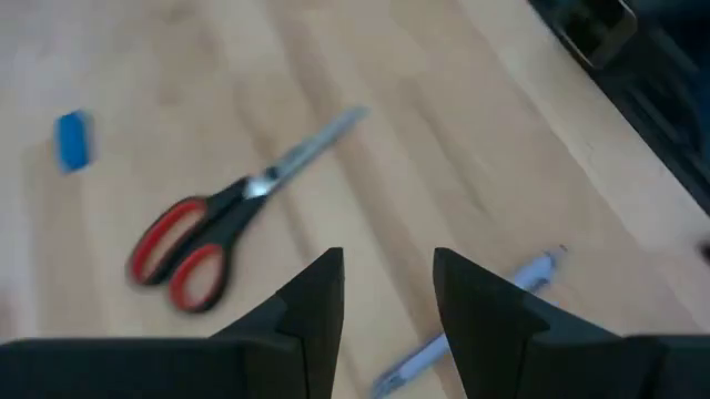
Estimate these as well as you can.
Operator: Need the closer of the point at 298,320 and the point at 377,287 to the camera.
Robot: The point at 298,320.
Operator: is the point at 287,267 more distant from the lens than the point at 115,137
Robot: No.
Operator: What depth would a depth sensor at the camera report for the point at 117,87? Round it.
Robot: Roughly 30 cm.
